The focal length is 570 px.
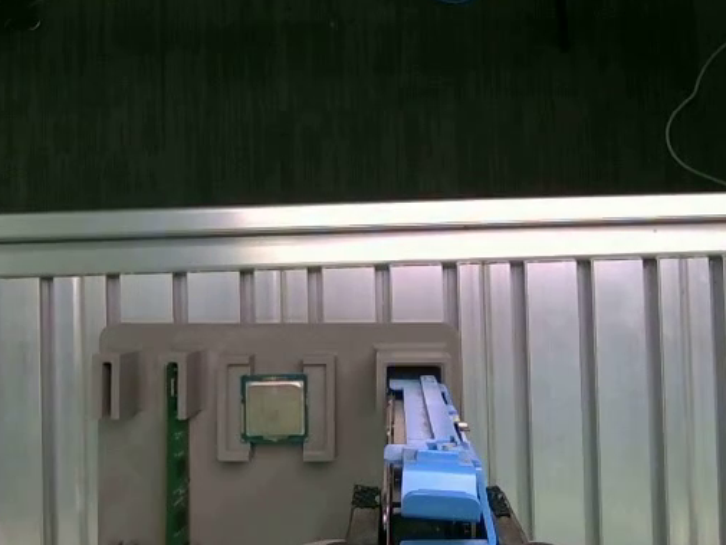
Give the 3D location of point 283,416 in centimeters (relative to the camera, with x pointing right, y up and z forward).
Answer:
(-4.3, -7.9, 31.5)

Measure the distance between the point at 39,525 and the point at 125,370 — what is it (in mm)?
113

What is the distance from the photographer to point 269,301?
0.335 m

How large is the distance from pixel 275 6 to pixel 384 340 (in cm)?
102.5

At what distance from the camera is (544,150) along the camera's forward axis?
1132 millimetres

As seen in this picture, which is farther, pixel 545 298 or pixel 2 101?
pixel 2 101

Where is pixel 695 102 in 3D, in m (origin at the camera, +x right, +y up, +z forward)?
(0.689, 0.352, 1.128)

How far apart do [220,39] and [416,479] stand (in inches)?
46.68

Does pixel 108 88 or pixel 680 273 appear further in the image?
pixel 108 88

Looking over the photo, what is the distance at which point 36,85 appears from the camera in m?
1.172

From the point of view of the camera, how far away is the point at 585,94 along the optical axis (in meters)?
1.132

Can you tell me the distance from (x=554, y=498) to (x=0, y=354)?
0.334m

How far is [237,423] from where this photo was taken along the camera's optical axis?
0.320 m

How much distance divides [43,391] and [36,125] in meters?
1.022

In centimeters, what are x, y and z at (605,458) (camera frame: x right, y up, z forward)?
(14.2, -10.9, 32.4)

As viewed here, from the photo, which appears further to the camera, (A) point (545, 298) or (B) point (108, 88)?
(B) point (108, 88)

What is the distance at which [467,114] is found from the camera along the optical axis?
1136mm

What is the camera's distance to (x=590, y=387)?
0.327m

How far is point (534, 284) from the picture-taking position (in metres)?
0.329

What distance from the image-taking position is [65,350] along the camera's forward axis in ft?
1.116

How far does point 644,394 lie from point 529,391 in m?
0.068
